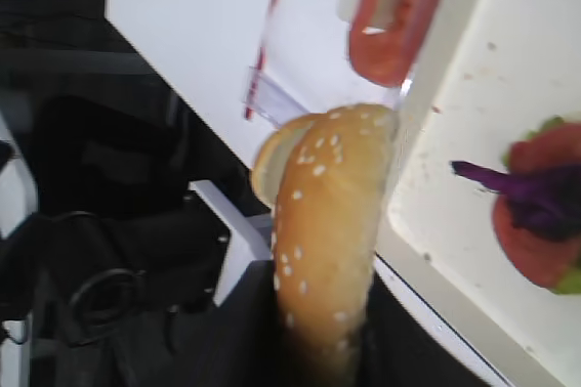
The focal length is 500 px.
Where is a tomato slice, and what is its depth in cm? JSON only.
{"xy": [382, 55], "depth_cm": 32.9}
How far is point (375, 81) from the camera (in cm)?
33.8
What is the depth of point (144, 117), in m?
2.161
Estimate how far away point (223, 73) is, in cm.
52.3
